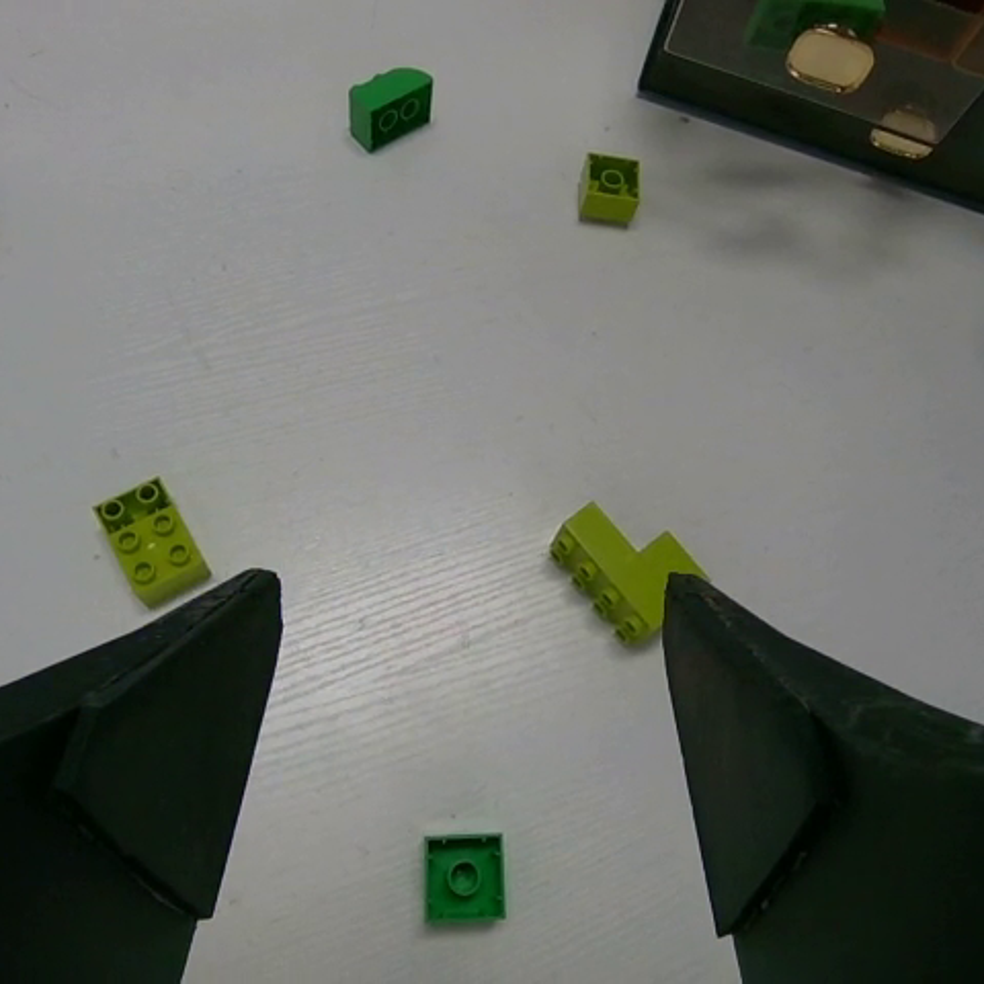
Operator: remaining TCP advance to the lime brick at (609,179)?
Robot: 36.5 centimetres
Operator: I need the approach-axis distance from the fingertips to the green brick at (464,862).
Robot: 1.0 centimetres
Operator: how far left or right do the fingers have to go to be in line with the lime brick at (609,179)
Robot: 6.9 centimetres right
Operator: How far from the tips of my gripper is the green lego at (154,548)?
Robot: 24.9 centimetres
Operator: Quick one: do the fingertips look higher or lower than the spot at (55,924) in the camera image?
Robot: higher
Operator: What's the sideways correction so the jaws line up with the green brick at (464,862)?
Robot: 0.8 centimetres left
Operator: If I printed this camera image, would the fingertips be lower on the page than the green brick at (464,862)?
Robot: no
